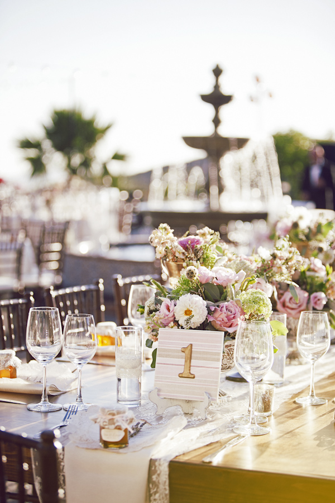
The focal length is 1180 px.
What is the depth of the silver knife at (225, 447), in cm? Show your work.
Opposite edges: (204, 462), (246, 434)
True span across the line of sight ≈ 9.9 cm
Span in the image = √((246 - 204)² + (462 - 434)²) = 50 px
Distance = focal length · true span / span in the image = 1180 · 9.9 / 50 = 233.6 cm
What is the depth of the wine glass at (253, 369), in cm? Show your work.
Opposite edges: (254, 320), (252, 435)
True span across the line of sight ≈ 23.3 cm
Span in the image = √((254 - 252)² + (435 - 320)²) = 115 px
Distance = focal length · true span / span in the image = 1180 · 23.3 / 115 = 239.1 cm
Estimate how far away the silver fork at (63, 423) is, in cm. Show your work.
Opposite edges: (37, 438), (77, 405)
True span across the line of sight ≈ 11.0 cm
Span in the image = √((77 - 37)² + (438 - 405)²) = 52 px
Distance = focal length · true span / span in the image = 1180 · 11.0 / 52 = 249.6 cm
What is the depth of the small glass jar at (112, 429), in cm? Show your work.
Opposite edges: (90, 419), (135, 419)
True span across the line of sight ≈ 8.7 cm
Span in the image = 135 - 90 = 45 px
Distance = focal length · true span / span in the image = 1180 · 8.7 / 45 = 228.1 cm
